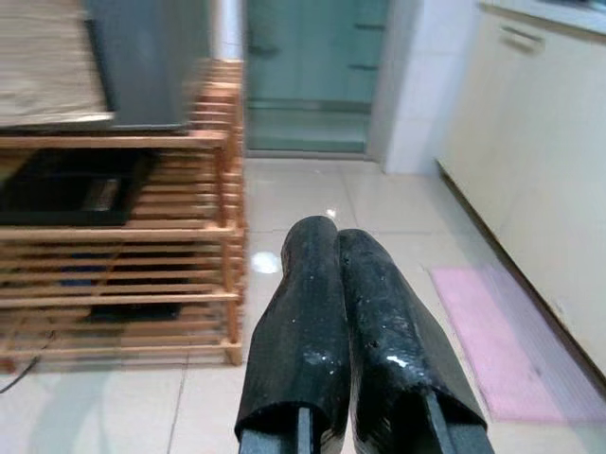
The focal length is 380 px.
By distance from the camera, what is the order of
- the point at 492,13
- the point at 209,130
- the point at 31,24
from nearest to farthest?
1. the point at 31,24
2. the point at 209,130
3. the point at 492,13

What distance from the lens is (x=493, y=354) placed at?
96.3cm

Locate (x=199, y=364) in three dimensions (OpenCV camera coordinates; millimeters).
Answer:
(-240, 335, 910)

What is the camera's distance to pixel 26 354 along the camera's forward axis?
837 millimetres

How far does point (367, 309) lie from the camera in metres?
0.064

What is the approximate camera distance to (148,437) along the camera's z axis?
78.8 centimetres

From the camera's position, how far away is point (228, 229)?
27.45 inches

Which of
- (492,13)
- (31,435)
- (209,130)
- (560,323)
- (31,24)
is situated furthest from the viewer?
(492,13)

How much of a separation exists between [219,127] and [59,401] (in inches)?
27.26

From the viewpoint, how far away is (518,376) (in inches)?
36.22

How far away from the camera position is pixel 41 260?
83.5 centimetres

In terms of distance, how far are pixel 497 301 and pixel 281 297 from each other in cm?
119.5

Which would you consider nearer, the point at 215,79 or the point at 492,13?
the point at 215,79

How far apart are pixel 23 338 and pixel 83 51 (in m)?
0.752

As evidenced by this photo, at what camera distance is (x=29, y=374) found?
2.864 feet

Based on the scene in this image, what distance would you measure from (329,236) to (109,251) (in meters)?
0.900

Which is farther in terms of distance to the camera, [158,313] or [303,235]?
[158,313]

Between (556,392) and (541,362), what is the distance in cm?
7.6

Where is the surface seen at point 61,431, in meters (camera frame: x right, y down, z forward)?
(-0.486, 0.425, 0.787)

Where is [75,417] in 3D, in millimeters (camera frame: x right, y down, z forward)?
(-471, 408, 808)

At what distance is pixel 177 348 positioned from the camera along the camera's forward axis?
33.56 inches

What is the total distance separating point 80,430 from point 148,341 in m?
0.205

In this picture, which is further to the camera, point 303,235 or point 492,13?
point 492,13
